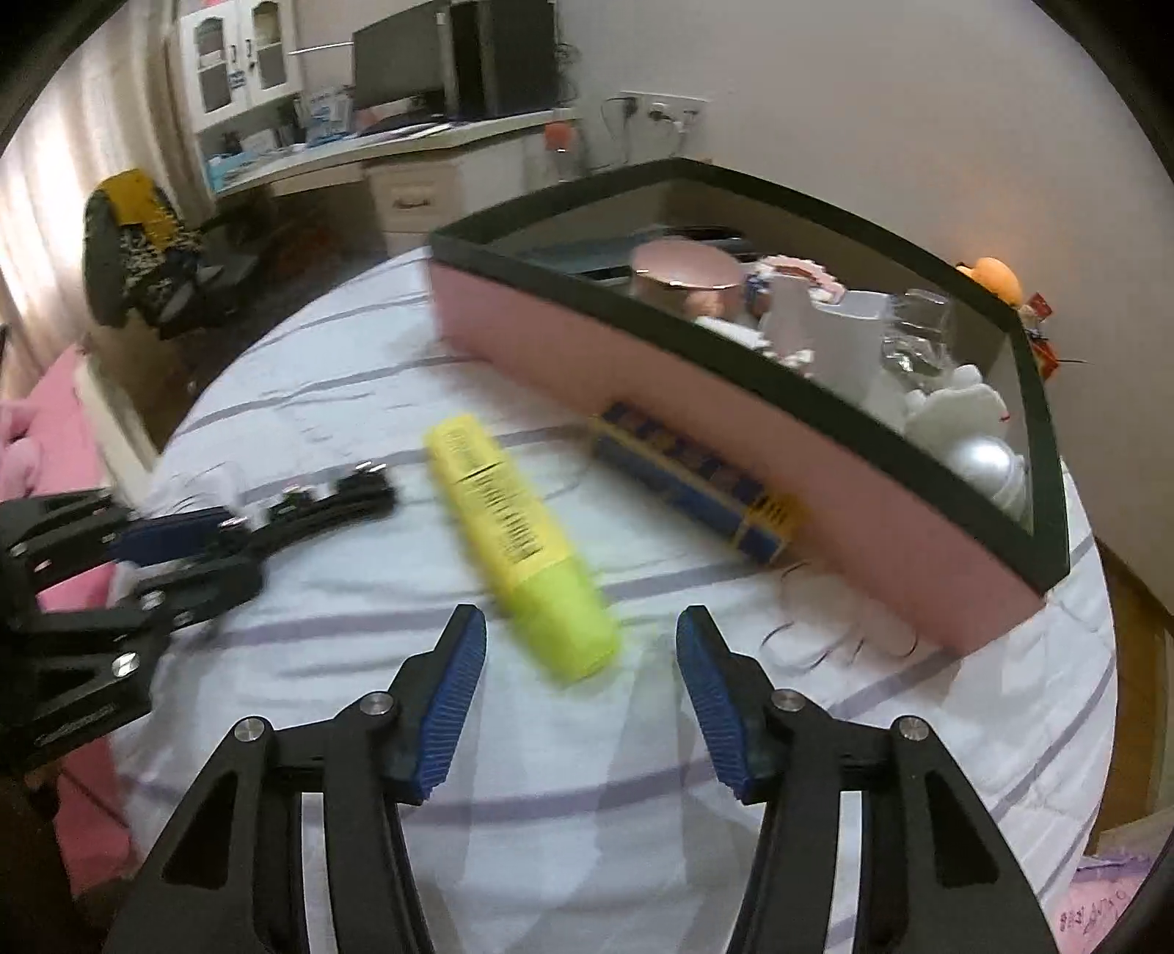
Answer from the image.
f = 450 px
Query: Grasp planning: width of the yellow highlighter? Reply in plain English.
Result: Looks like 2.5 cm.
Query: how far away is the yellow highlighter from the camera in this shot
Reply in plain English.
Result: It's about 12.3 cm away.
